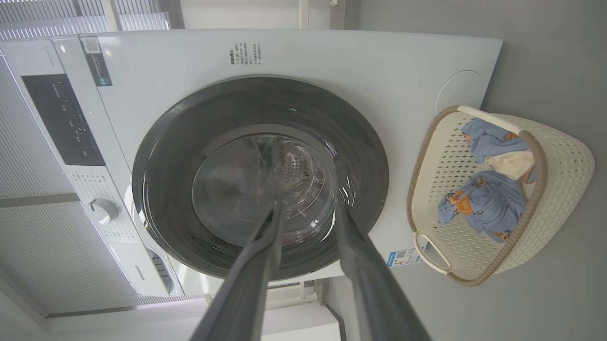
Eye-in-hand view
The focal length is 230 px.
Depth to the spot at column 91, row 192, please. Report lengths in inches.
16.9
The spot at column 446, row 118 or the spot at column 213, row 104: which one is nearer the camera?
spot at column 213, row 104
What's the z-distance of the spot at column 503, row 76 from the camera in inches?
16.9
